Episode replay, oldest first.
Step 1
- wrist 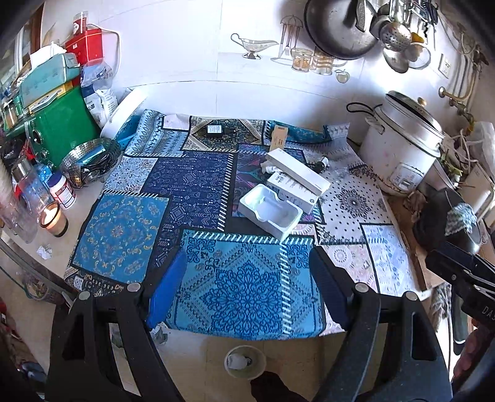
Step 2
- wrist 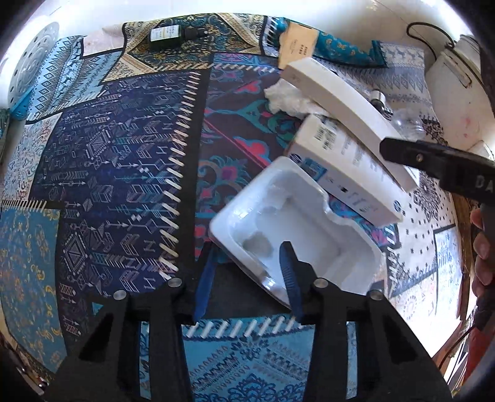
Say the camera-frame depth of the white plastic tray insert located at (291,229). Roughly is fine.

approximately 13 centimetres

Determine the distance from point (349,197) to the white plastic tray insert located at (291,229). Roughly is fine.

approximately 6 centimetres

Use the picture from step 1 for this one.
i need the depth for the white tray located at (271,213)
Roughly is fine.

approximately 37 centimetres

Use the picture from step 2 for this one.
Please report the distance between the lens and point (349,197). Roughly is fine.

approximately 14 centimetres

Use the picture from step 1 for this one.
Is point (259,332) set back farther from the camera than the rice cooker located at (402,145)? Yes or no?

no

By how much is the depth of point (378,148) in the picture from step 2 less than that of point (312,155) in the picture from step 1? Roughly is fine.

42 centimetres

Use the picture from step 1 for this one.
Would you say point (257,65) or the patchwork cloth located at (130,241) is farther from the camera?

point (257,65)

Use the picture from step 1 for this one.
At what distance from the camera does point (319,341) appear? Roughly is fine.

approximately 75 centimetres

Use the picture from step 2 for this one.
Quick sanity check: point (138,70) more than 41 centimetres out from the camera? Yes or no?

no

